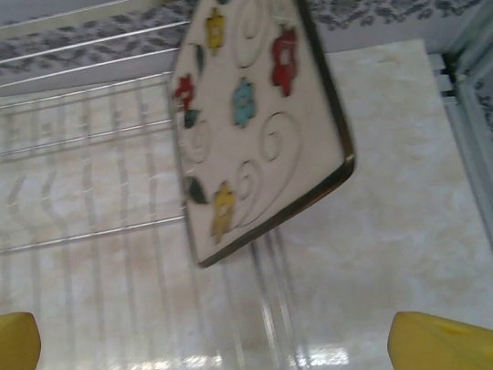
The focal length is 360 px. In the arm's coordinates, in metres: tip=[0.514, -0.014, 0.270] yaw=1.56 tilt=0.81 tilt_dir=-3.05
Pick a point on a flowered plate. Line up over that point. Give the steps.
Flowered plate: pixel (257, 109)
Spot straight below the gripper: (241, 327)
Gap right in the image ≈ 0.019 m
Gap up in the image ≈ 0.133 m
Image right, in the arm's axes = (cos(yaw), sin(yaw)) = (cos(1.56), sin(1.56)) = (0.011, 1.000)
Image up, in the arm's axes = (-sin(yaw), cos(yaw)) = (-1.000, 0.011)
Move = gap right × image right + gap up × image up = 0.019 × (0.011, 1.000) + 0.133 × (-1.000, 0.011) = (-0.133, 0.020) m
Goal = tip + move = (0.514, -0.014) + (-0.133, 0.020) = (0.381, 0.006) m
Distance to move = √((-0.133)² + 0.020²) = 0.134 m
Lined up before the move (within 0.02 m)? 0.134 ≥ 0.02, so no
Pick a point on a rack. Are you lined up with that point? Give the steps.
Rack: pixel (76, 174)
Spot straight below the gripper: (241, 327)
Gap right in the image ≈ -0.181 m
Gap up in the image ≈ 0.163 m
Image right, in the arm's axes = (cos(yaw), sin(yaw)) = (cos(1.56), sin(1.56)) = (0.011, 1.000)
Image up, in the arm's axes = (-sin(yaw), cos(yaw)) = (-1.000, 0.011)
Move = gap right × image right + gap up × image up = -0.181 × (0.011, 1.000) + 0.163 × (-1.000, 0.011) = (-0.165, -0.179) m
Goal = tip + move = (0.514, -0.014) + (-0.165, -0.179) = (0.349, -0.193) m
Distance to move = √((-0.165)² + (-0.179)²) = 0.243 m
Lined up (within 0.02 m)? 0.243 ≥ 0.02, so no
